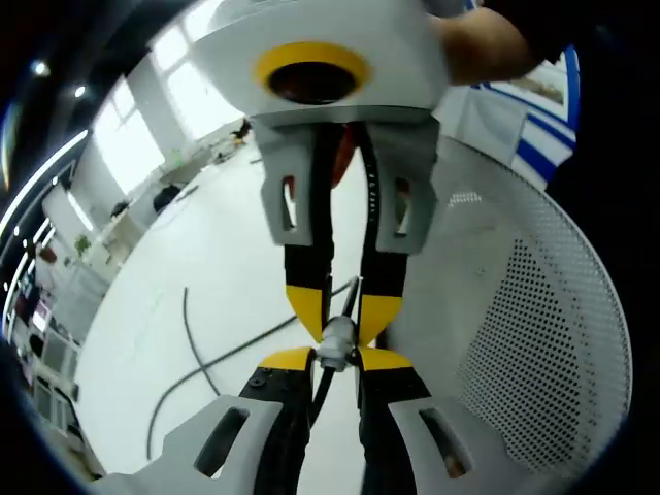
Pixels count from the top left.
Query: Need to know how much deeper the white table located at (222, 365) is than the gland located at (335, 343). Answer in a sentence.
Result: Measured from the camera, the white table located at (222, 365) sits behind the gland located at (335, 343) by 17.5 cm.
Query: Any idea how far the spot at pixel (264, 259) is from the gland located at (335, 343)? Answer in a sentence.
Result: Going straight from the spot at pixel (264, 259) to the gland located at (335, 343) covers 36.2 cm.
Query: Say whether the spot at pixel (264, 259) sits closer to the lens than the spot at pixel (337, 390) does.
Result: nope
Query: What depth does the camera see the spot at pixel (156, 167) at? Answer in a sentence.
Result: Along the camera's viewing axis, the spot at pixel (156, 167) is 207.4 cm out.
